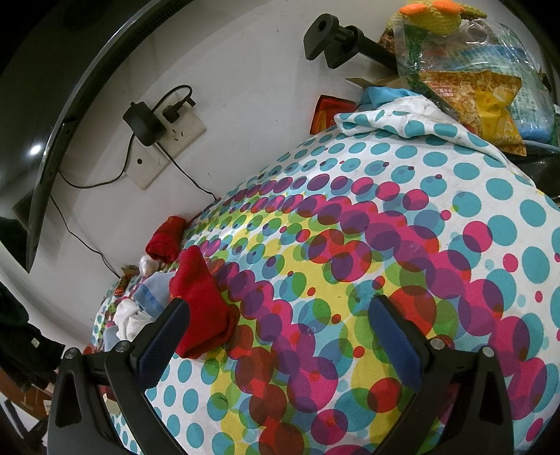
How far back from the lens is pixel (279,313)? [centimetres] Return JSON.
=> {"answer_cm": 15.3}
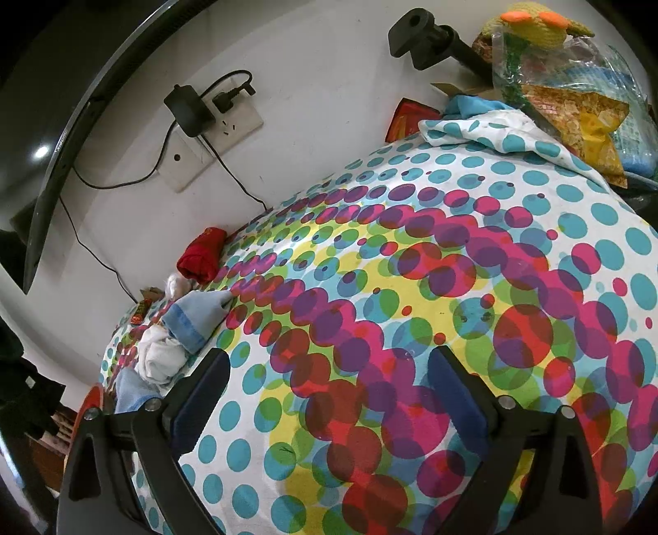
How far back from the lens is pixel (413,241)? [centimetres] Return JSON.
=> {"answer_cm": 17.7}
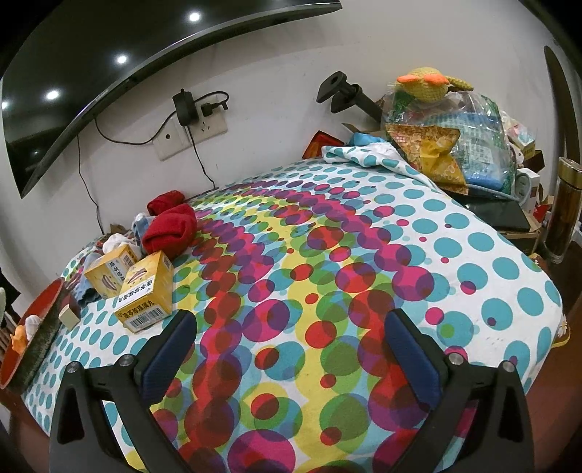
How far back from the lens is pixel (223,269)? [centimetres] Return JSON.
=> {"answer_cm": 21.0}
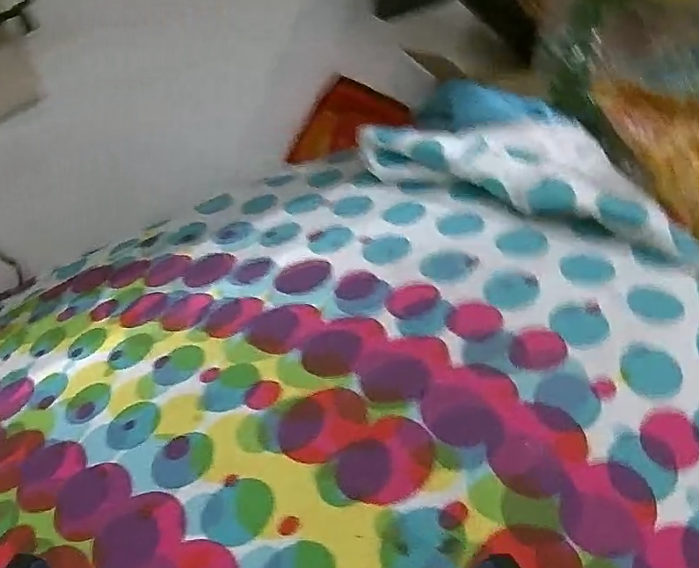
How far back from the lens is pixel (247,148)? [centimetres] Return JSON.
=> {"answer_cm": 36.4}
